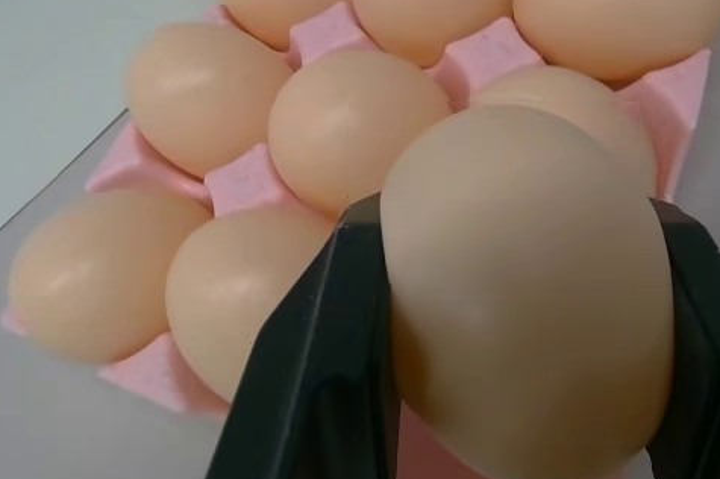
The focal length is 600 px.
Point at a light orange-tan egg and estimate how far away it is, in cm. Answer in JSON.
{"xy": [205, 82], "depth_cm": 14.3}
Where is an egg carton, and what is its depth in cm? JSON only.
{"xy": [663, 99], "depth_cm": 12.8}
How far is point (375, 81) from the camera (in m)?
0.127
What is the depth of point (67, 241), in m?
0.123
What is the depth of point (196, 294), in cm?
10.8
